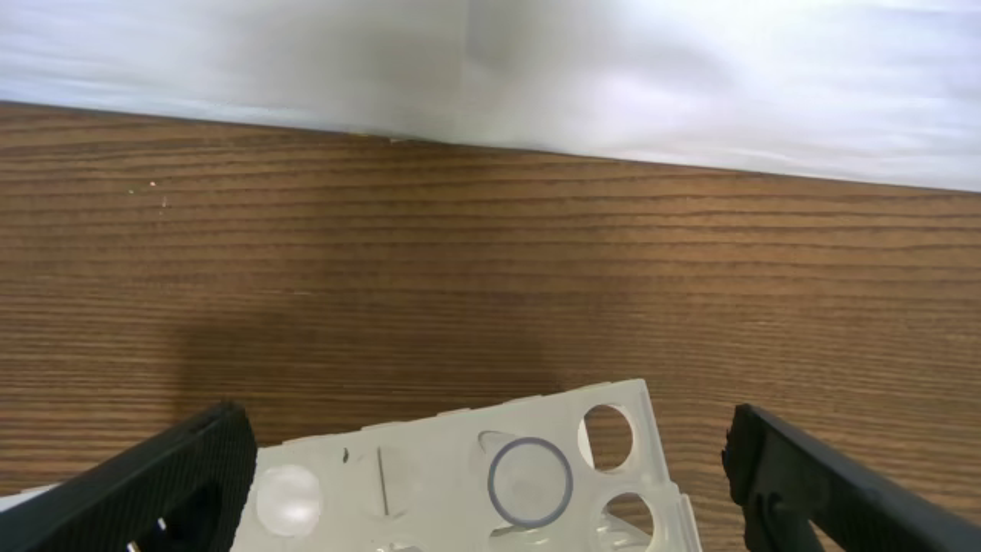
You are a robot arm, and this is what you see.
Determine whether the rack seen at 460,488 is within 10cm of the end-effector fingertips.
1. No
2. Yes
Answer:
2
